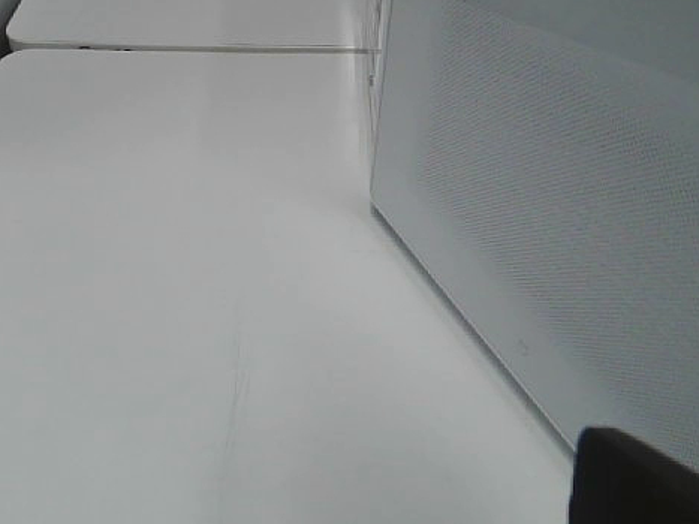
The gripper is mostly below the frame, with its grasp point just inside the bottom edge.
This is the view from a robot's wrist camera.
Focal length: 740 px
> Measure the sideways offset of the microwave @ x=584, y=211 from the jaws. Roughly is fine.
Right by 0.14 meters.
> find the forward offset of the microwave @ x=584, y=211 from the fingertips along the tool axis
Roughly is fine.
0.23 meters.
